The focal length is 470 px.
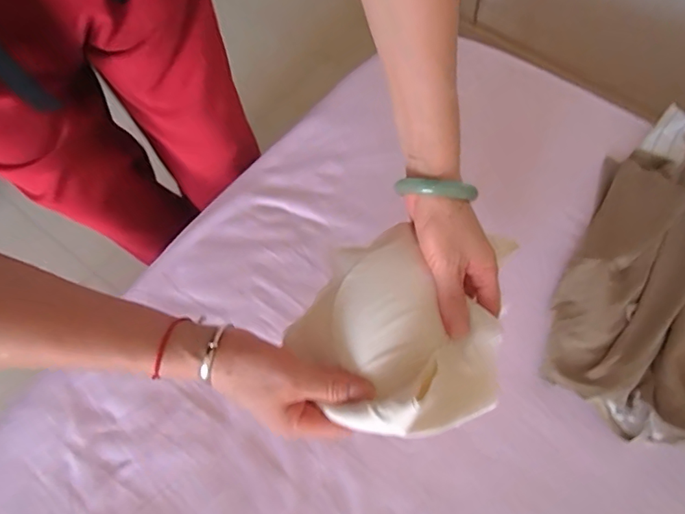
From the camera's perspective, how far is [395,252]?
374 mm

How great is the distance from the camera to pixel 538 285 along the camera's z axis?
512 mm

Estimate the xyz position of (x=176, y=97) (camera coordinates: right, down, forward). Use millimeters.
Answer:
(-184, -181, 583)

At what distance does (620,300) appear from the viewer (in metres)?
0.46

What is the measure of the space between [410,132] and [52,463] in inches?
18.84

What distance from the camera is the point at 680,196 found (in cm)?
51.0

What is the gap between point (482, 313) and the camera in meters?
0.36

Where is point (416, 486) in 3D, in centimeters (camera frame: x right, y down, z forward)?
(7.4, 22.4, 44.8)

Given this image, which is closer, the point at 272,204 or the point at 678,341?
the point at 678,341

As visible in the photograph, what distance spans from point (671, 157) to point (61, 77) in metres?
0.72

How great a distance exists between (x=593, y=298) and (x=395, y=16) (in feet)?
1.10

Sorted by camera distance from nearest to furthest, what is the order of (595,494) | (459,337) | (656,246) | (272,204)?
(459,337)
(595,494)
(656,246)
(272,204)

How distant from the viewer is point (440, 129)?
34.3 centimetres

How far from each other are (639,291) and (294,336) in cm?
36.1

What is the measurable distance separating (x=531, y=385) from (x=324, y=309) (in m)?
0.25

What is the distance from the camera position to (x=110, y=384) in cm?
53.6

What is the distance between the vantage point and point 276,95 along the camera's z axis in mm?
1364

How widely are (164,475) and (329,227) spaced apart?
0.31 m

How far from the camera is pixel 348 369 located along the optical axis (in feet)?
1.17

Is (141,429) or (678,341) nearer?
(678,341)

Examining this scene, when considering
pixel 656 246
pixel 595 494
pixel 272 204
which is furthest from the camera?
pixel 272 204

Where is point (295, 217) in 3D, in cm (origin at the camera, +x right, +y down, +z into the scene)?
(-5.3, -4.8, 59.3)

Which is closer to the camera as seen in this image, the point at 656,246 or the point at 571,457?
the point at 571,457
